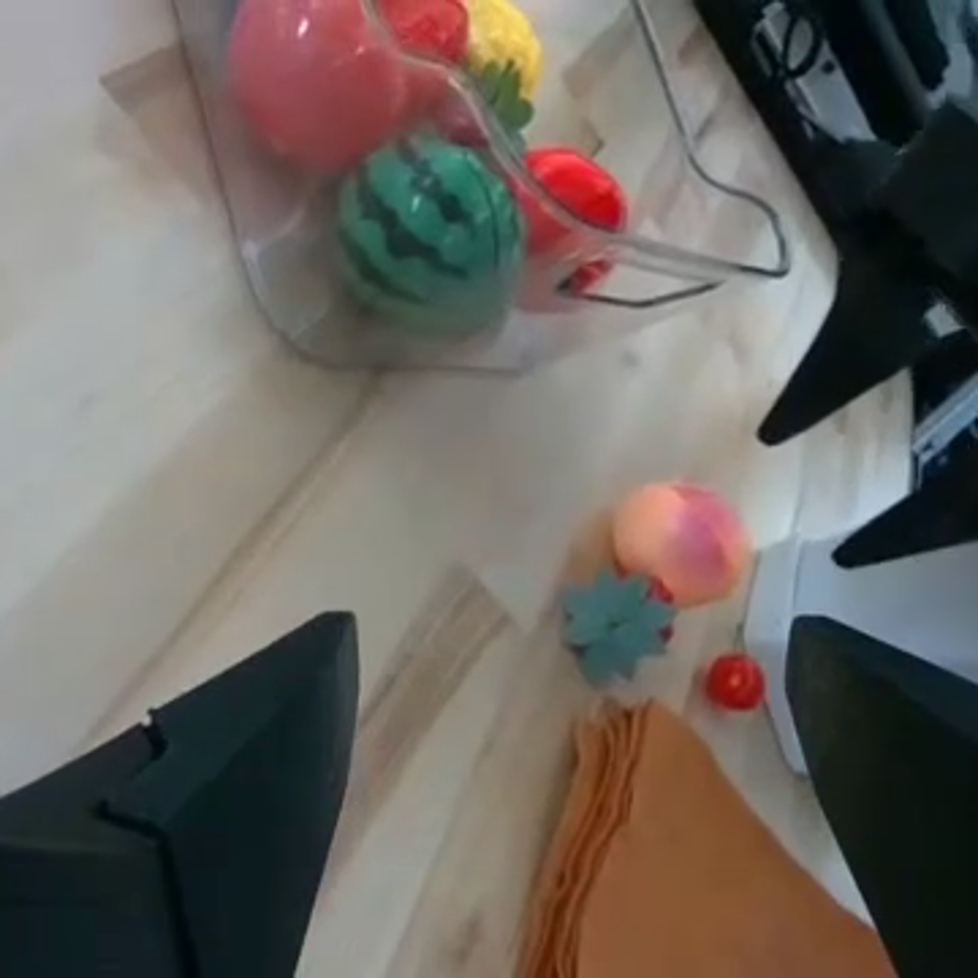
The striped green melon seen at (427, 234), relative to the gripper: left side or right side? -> left
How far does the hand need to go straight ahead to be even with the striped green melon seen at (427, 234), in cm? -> 16.4 centimetres
